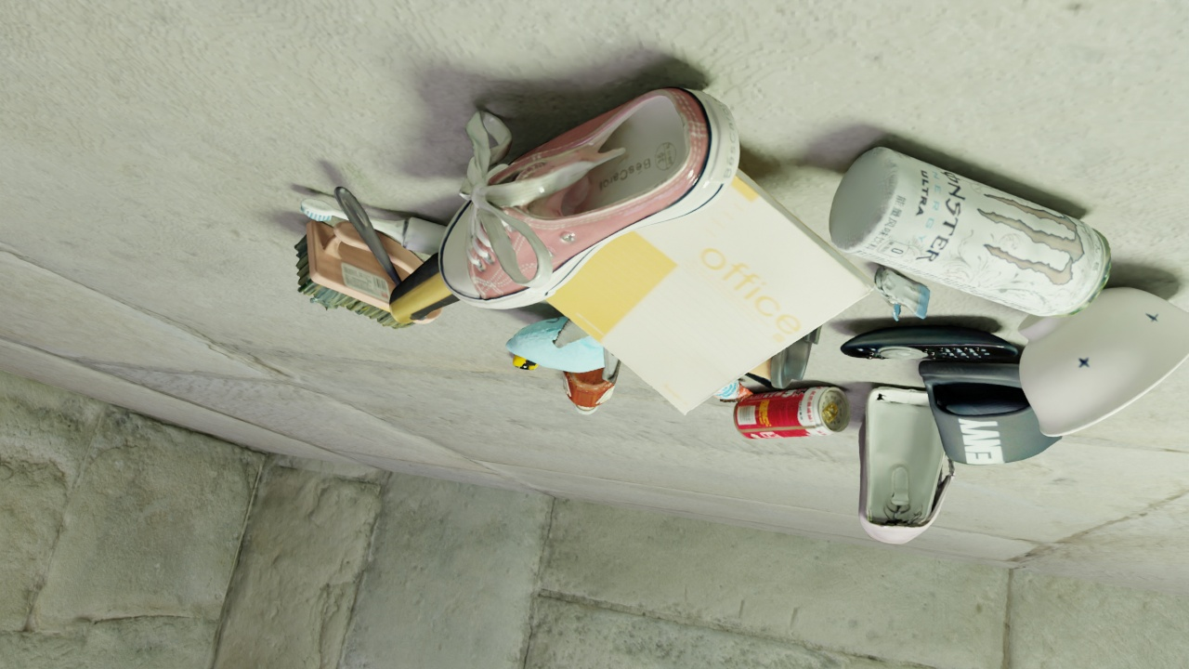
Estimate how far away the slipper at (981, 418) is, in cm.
78.3
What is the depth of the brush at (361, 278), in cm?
74.6
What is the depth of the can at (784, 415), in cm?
95.9
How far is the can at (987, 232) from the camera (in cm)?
46.9
